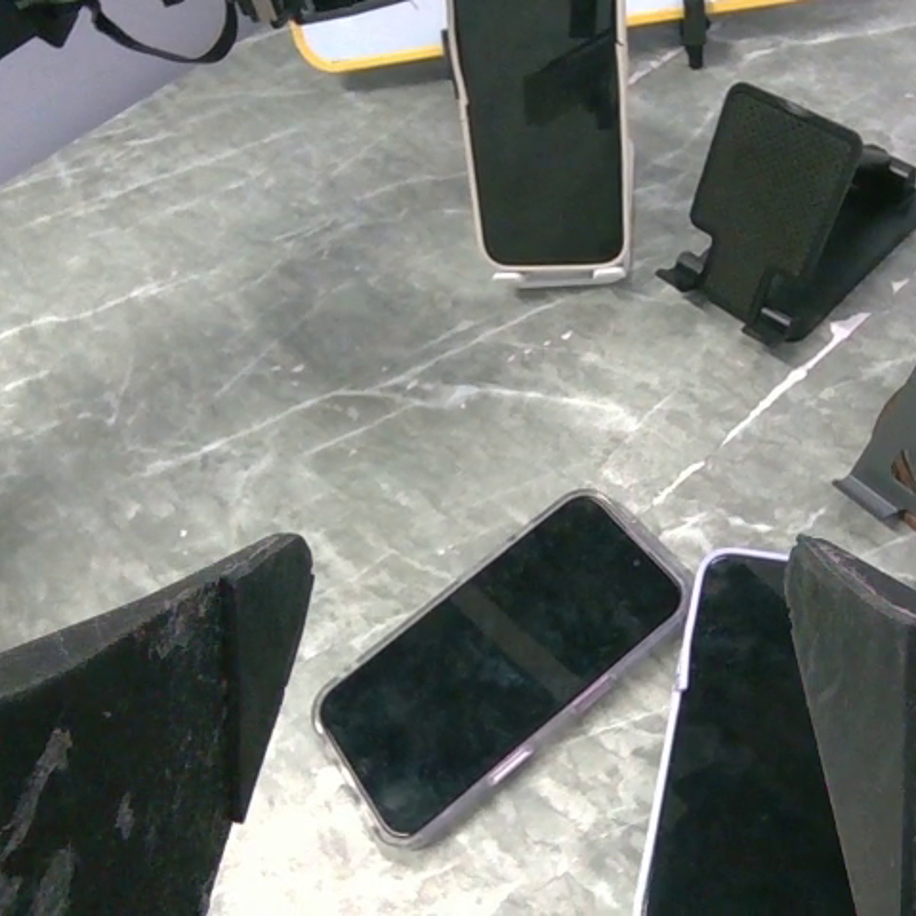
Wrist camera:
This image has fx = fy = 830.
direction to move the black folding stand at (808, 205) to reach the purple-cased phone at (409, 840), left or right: left
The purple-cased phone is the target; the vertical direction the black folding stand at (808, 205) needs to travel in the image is down.
